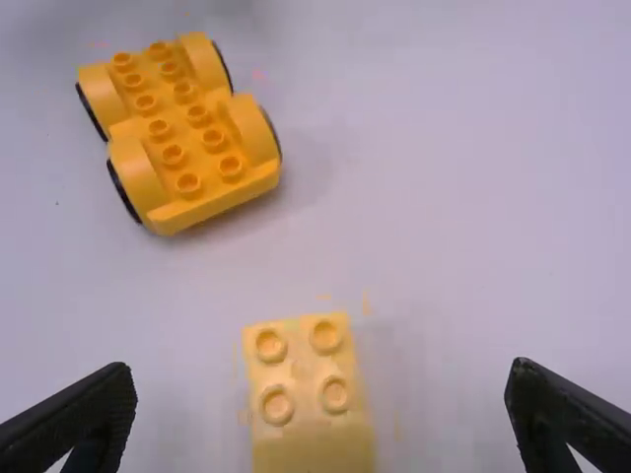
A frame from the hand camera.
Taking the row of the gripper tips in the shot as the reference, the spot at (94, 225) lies above it.
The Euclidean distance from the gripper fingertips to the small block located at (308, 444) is 0.016 metres.
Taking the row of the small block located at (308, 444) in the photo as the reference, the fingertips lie above it.
